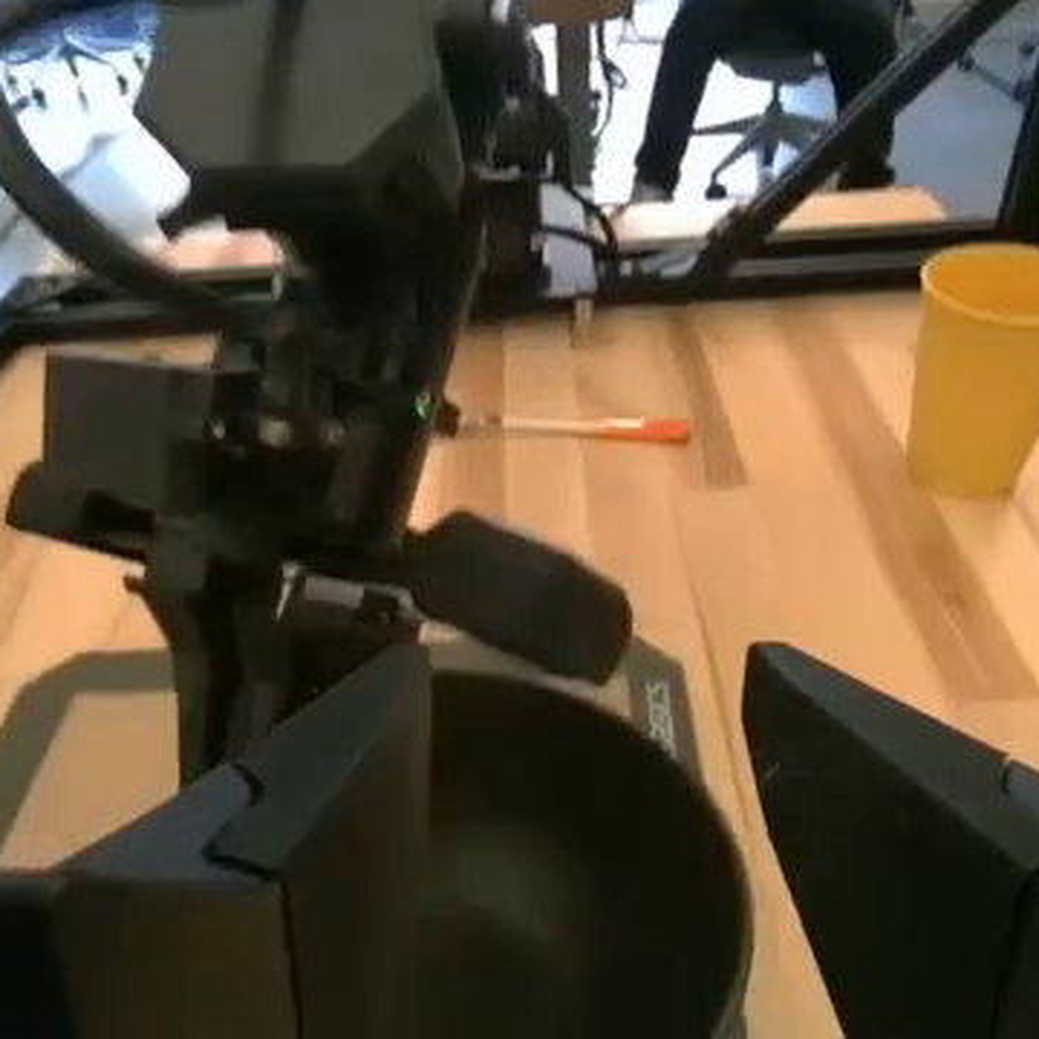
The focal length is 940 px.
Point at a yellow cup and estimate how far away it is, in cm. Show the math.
Location: (959, 437)
Edge pixels: (998, 496), (1017, 246)
Apparent size = sqrt((1017 - 998)**2 + (496 - 246)**2) = 251 px
Physical size ~ 12.3 cm
Distance = focal length * physical size / apparent size = 940 * 12.3 / 251 = 46.1 cm
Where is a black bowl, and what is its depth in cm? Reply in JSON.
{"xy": [590, 910], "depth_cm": 29.6}
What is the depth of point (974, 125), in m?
3.210
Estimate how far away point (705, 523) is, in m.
0.477
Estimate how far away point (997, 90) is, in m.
3.480
